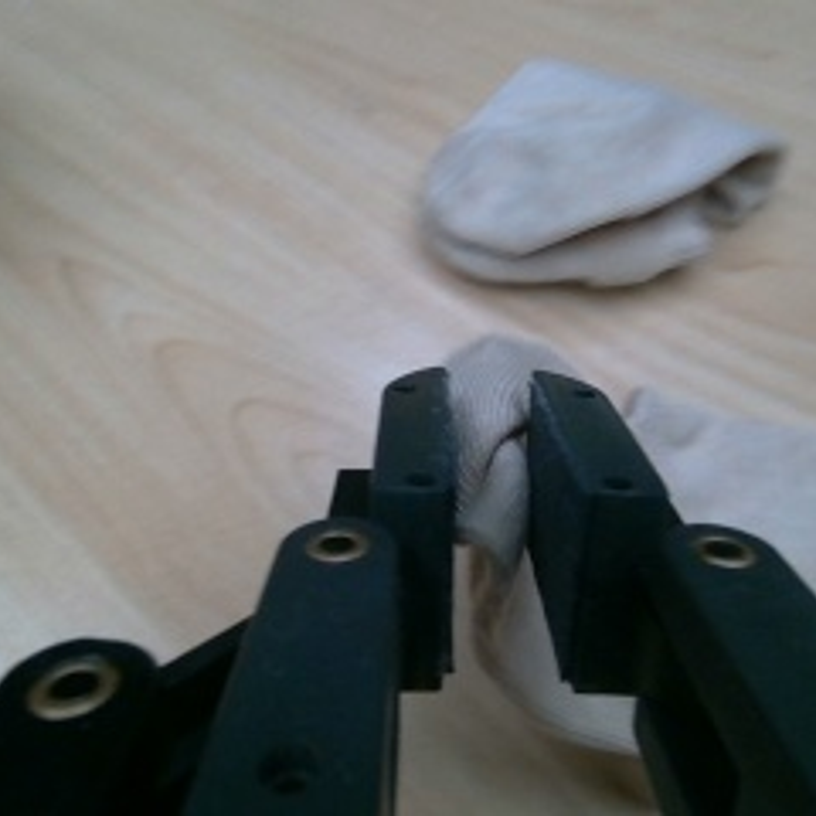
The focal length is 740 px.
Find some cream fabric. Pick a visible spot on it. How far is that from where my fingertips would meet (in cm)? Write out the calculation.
Where the fingertips would meet: at (485, 450), depth ≈ 11.2 cm
Cream fabric: at (586, 181), depth ≈ 18.0 cm
Forward = object depth − fingertip depth = 18.0 − 11.2 = 6.8 cm
Right of the fingertips ≈ 3.0 cm
Down from the fingertips ≈ -6.1 cm
Distance = √(forward² + right² + down²) = √(6.8² + 3.0² + (-6.1)²) = 9.6 cm
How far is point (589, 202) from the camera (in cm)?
17.8
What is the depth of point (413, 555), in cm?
7.6
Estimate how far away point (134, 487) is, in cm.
16.5
